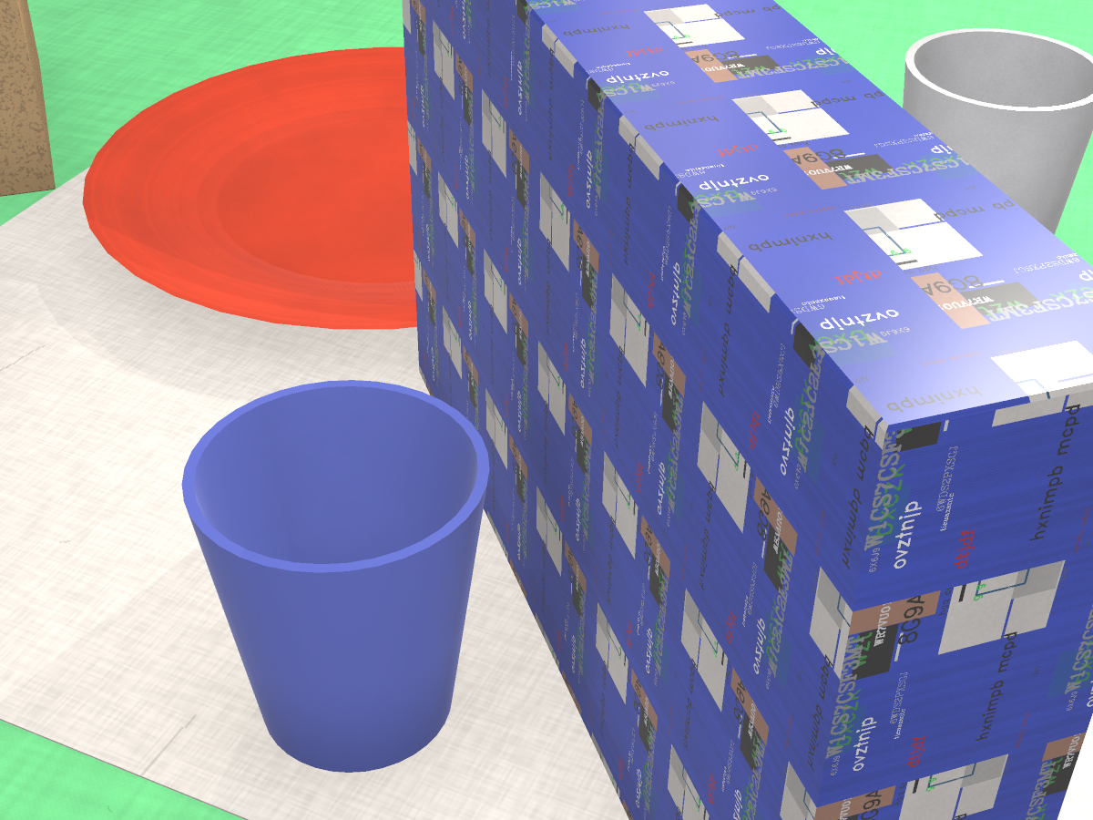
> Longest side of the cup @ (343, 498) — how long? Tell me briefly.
Around 10.6 cm, longest side.
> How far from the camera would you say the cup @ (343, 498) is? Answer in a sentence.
It's about 43.6 cm away.
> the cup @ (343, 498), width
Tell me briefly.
Something like 7.0 cm.
